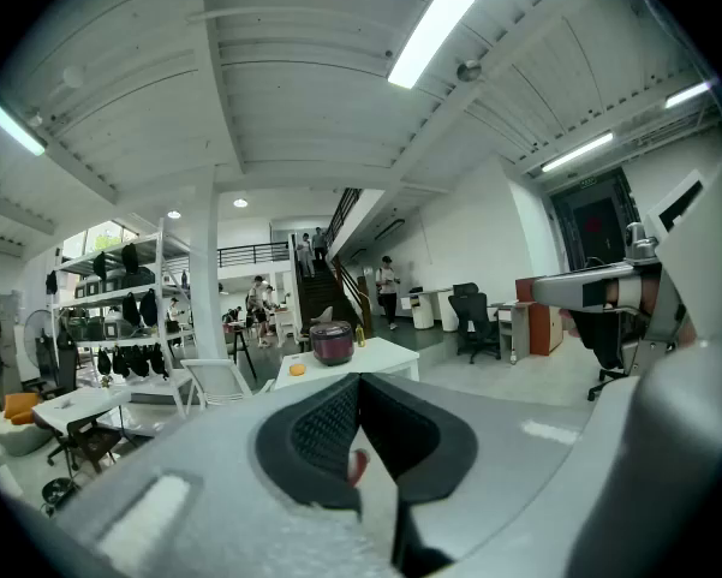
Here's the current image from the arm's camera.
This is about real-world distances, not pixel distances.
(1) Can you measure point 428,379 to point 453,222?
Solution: roughly 2.59 meters
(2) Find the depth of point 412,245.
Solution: roughly 4.09 meters
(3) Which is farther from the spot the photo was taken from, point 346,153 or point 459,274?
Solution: point 459,274
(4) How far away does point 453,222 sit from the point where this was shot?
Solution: roughly 2.94 meters
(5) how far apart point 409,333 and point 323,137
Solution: roughly 3.29 meters
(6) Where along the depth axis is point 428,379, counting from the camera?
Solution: roughly 2.05 meters
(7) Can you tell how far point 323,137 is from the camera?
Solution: roughly 1.58 meters
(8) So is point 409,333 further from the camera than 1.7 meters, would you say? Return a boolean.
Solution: true
